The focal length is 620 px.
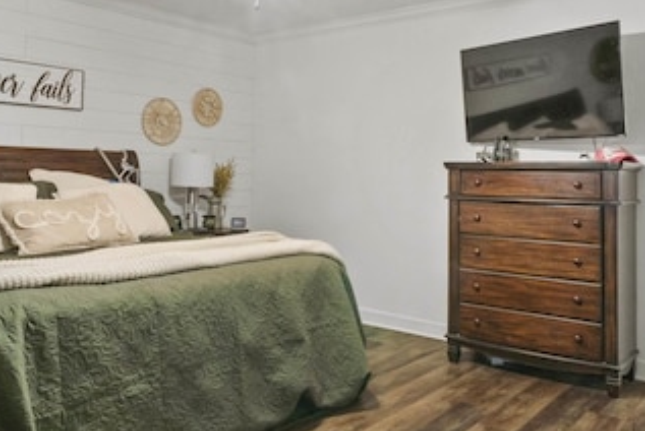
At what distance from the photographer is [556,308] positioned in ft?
11.5

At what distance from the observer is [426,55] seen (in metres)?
4.49

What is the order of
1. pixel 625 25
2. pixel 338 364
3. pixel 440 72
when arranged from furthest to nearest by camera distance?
pixel 440 72
pixel 625 25
pixel 338 364

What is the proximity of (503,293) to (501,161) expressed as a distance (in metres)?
0.82

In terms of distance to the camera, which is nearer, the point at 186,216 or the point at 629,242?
the point at 629,242

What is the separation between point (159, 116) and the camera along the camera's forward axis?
4.78m

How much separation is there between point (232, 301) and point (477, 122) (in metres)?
2.29

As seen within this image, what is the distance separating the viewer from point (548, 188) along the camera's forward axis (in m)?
3.51

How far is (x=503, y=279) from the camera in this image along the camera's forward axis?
3707 millimetres

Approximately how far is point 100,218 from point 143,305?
1.12 metres

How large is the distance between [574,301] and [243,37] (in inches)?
138

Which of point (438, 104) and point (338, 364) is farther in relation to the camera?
point (438, 104)

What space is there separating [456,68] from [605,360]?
7.07ft

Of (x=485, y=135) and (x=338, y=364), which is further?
(x=485, y=135)

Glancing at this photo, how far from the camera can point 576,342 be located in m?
3.44

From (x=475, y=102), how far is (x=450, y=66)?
420 millimetres

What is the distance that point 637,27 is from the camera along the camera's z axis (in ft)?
11.9

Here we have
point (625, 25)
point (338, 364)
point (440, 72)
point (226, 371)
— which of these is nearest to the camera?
point (226, 371)

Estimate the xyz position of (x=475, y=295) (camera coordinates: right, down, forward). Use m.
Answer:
(0.94, 0.49, 3.83)

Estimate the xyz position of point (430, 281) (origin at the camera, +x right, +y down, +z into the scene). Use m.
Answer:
(0.80, 0.48, 4.58)

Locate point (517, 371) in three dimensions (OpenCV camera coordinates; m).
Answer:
(1.18, 0.93, 3.75)

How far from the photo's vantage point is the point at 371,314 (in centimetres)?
493

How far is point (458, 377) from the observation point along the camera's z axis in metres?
3.65
